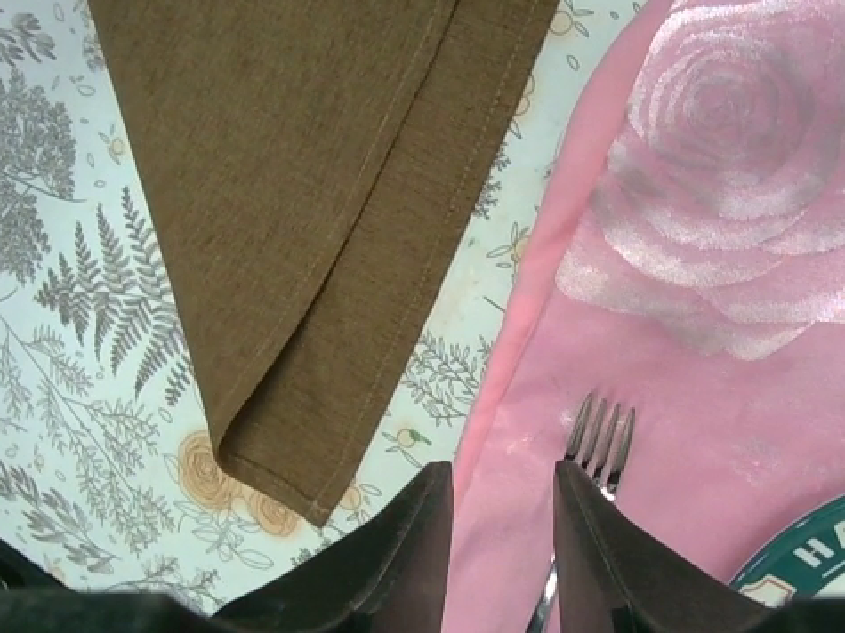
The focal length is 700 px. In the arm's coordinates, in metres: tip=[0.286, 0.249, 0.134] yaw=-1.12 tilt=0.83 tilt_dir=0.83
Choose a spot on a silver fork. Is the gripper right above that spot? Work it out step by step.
Silver fork: at (591, 450)
Going straight down, the gripper lands at: (620, 407)
Offset right in the picture ≈ -0.010 m
Offset up in the picture ≈ -0.016 m
Picture right, in the arm's axes = (cos(yaw), sin(yaw)) = (cos(-1.12), sin(-1.12)) = (0.436, -0.900)
Picture up, in the arm's axes = (-sin(yaw), cos(yaw)) = (0.900, 0.436)
Move = offset right * picture right + offset up * picture up = -0.010 * (0.436, -0.900) + (-0.016) * (0.900, 0.436) = (-0.019, 0.002) m
New position = tip + move = (0.286, 0.249) + (-0.019, 0.002) = (0.267, 0.251) m
Distance to move = sqrt((-0.019)^2 + 0.002^2) = 0.019 m
Lined up (within 0.02 m)? 0.019 < 0.02, so yes
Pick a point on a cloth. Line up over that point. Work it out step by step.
Cloth: at (801, 251)
Going straight down, the gripper lands at: (620, 407)
Offset right in the picture ≈ 0.058 m
Offset up in the picture ≈ 0.054 m
Picture right, in the arm's axes = (cos(yaw), sin(yaw)) = (cos(-1.12), sin(-1.12)) = (0.436, -0.900)
Picture up, in the arm's axes = (-sin(yaw), cos(yaw)) = (0.900, 0.436)
Move = offset right * picture right + offset up * picture up = 0.058 * (0.436, -0.900) + 0.054 * (0.900, 0.436) = (0.074, -0.029) m
New position = tip + move = (0.286, 0.249) + (0.074, -0.029) = (0.360, 0.220) m
Distance to move = sqrt(0.074^2 + (-0.029)^2) = 0.079 m
Lined up to begin with (within 0.02 m)? 0.079 >= 0.02, so no
